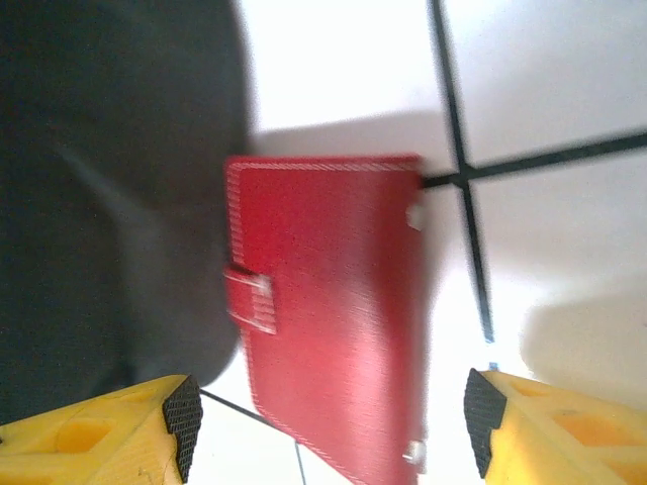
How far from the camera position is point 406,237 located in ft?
0.342

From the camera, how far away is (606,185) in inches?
3.07

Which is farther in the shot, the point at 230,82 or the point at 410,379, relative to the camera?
the point at 230,82

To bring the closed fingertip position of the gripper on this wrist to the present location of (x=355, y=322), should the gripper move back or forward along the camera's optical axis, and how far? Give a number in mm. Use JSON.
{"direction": "forward", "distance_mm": 23}

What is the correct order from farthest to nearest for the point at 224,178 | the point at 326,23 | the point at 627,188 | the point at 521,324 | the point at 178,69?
1. the point at 224,178
2. the point at 178,69
3. the point at 326,23
4. the point at 521,324
5. the point at 627,188

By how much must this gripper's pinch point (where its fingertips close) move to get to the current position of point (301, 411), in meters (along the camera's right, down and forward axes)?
(-0.010, 0.025, 0.049)

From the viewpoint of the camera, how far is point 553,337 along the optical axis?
0.091 m

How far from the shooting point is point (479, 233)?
99 mm

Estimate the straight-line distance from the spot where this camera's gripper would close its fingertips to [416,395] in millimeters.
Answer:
36

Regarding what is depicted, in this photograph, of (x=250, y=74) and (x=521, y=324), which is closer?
(x=521, y=324)

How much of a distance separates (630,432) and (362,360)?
6.6 centimetres

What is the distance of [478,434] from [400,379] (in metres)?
0.028

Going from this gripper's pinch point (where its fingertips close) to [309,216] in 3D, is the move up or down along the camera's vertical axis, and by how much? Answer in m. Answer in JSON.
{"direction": "up", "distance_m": 0.043}

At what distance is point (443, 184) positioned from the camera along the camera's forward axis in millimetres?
103

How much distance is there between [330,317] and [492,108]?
0.237ft

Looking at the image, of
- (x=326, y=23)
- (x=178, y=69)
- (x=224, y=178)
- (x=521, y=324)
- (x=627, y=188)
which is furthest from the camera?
(x=224, y=178)

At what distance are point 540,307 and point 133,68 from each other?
141 millimetres

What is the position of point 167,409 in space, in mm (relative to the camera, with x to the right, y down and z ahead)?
(-30, 32, 77)

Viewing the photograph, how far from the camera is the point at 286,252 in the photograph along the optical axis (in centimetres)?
13.1

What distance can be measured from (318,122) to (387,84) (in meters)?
0.029

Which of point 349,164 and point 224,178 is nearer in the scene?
point 349,164

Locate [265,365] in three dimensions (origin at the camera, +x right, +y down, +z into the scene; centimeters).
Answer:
(-2.2, 4.6, 15.3)

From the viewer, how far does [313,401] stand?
13.6 cm

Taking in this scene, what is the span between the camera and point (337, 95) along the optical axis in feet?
0.403

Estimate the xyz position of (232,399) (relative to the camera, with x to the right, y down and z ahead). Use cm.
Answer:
(-5.1, 8.5, 22.2)

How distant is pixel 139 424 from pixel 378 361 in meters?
0.066

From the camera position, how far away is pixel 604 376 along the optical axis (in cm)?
8.5
